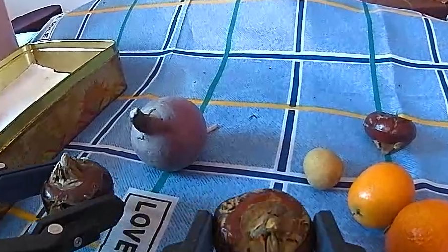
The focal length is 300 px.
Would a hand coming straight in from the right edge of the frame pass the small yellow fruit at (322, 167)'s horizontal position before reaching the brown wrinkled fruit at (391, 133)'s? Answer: no
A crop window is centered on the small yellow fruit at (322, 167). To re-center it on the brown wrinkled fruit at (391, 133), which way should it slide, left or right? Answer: right
